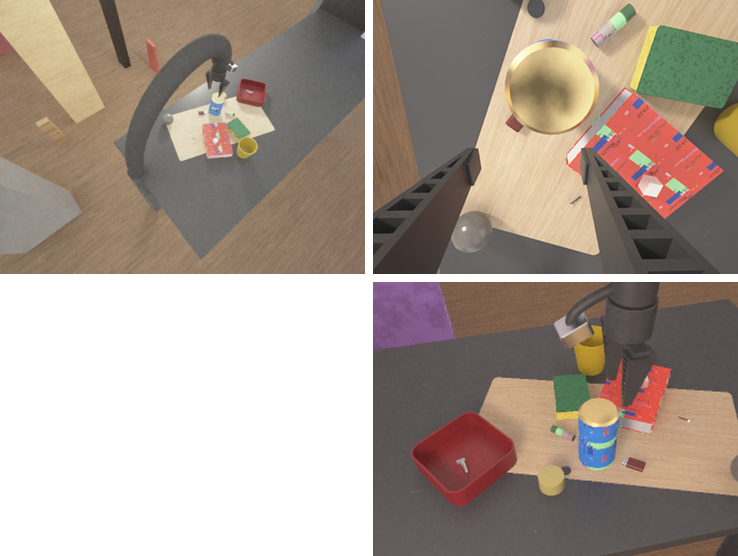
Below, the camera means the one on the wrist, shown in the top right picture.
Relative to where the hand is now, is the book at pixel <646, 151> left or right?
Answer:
right
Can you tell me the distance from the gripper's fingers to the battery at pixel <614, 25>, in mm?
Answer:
187 millimetres
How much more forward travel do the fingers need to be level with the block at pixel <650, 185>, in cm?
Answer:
11.6 centimetres
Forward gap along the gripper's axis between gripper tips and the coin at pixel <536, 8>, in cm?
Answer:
16.8 centimetres
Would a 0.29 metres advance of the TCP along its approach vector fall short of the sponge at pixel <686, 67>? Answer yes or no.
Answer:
no
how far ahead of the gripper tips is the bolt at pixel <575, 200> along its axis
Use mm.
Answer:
159 millimetres
